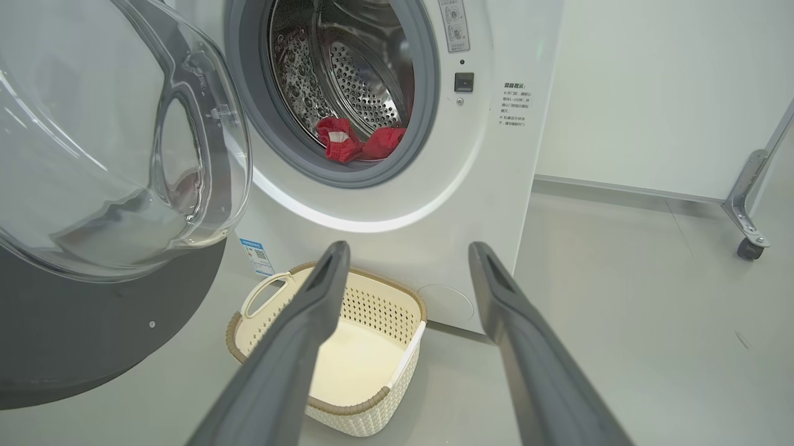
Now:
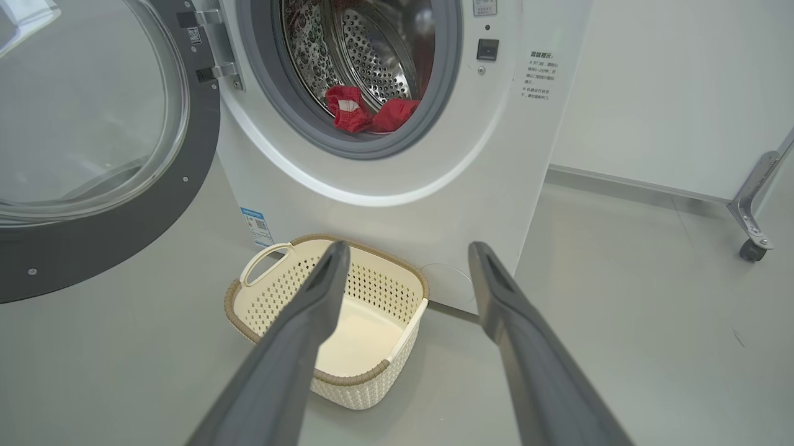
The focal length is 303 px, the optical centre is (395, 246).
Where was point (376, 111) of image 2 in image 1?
[367, 137]
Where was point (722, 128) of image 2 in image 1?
[708, 131]
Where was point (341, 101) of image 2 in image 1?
[331, 133]
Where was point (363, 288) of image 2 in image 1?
[363, 312]
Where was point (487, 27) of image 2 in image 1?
[462, 62]
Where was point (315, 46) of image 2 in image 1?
[305, 78]
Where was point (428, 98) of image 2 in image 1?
[413, 127]
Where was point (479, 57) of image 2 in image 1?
[456, 89]
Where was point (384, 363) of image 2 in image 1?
[385, 390]
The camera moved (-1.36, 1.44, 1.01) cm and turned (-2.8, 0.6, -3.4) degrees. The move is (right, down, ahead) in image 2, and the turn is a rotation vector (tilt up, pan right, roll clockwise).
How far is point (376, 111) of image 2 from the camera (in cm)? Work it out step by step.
In image 1: (367, 137)
Lens distortion: small
With the camera's turn undone = (367, 137) rotated by (2.8, -0.6, 3.4) degrees = (370, 118)
Disparity in y = 118 - 111 = 7 px, too small to triangulate
Depth by eye ≈ 53.8 cm
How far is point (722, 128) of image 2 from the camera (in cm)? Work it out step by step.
In image 1: (708, 131)
Lens distortion: too large to triangulate
Depth by eye ≈ 71.8 cm
